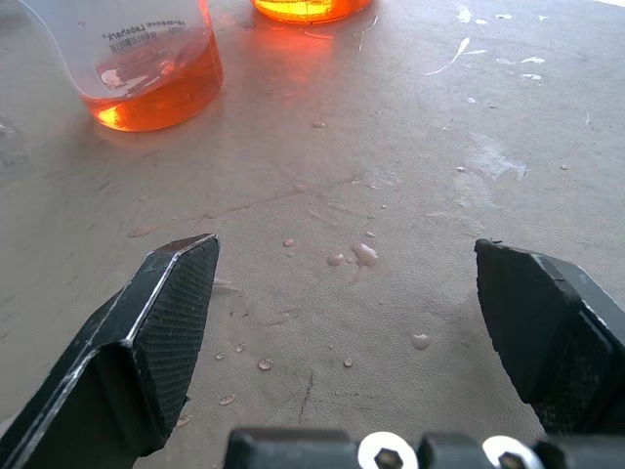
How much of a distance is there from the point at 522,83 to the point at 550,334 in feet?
0.479

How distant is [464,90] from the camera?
0.173m

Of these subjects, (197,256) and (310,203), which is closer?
(197,256)

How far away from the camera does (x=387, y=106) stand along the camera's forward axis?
17.0cm

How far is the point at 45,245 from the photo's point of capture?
5.26 inches

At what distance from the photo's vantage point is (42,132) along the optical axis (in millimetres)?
177

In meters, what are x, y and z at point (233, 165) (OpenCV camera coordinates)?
(-0.029, -0.028, 0.154)

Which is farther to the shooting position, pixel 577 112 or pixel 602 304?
pixel 577 112

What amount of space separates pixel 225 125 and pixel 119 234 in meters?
0.067

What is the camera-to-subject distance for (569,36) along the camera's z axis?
0.641ft

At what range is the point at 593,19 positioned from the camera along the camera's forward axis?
8.02 inches

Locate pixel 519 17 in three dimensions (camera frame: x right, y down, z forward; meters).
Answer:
(0.119, -0.122, 0.210)

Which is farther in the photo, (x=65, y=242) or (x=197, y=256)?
(x=65, y=242)

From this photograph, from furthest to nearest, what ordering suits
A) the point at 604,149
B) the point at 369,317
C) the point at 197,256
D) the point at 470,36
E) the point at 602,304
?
1. the point at 470,36
2. the point at 604,149
3. the point at 369,317
4. the point at 197,256
5. the point at 602,304

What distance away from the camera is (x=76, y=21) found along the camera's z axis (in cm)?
13.5

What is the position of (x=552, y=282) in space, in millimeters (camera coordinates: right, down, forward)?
(46, 8, 70)

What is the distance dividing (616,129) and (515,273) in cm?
11.6

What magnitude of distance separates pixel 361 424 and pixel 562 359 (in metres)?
0.048

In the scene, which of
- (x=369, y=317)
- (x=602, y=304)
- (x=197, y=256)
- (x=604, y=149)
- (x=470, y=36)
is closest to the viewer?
(x=602, y=304)

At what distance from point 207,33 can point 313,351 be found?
5.53 inches

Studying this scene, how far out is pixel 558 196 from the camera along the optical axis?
5.18 inches

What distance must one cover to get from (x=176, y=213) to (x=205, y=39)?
0.266 ft

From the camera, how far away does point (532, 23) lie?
0.205m
